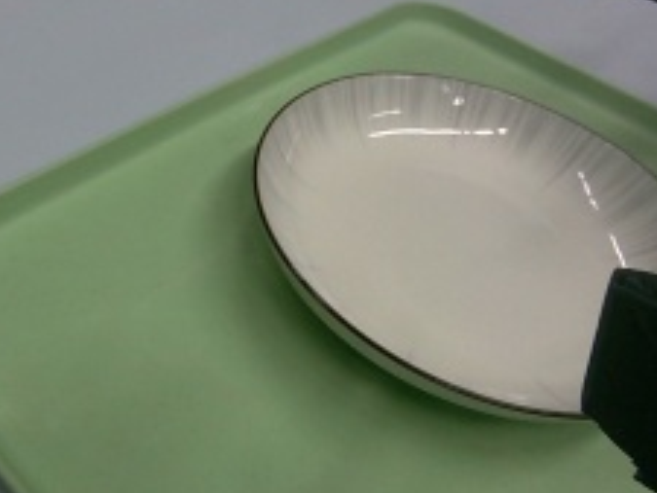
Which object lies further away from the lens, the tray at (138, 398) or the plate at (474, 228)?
The plate.
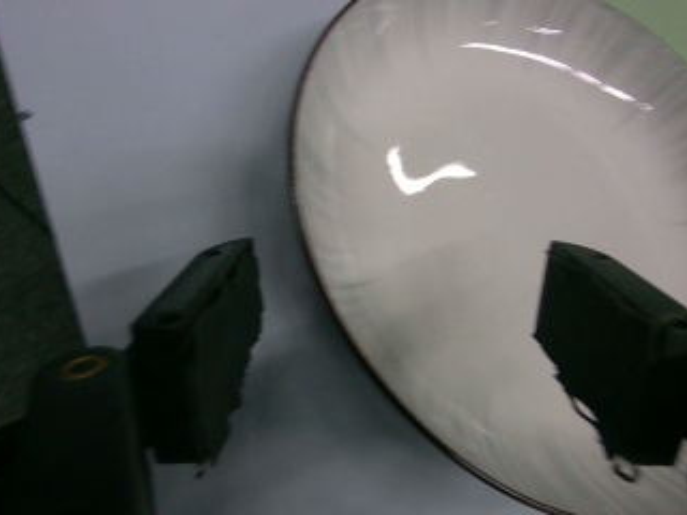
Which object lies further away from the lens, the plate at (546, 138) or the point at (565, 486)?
The plate at (546, 138).
